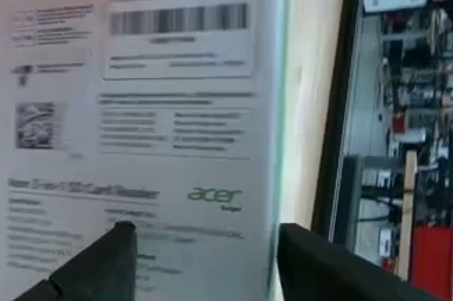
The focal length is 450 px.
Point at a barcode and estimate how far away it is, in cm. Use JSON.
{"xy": [218, 17], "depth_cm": 9.9}
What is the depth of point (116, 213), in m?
0.107
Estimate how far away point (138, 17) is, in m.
0.106
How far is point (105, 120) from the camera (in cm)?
10.9
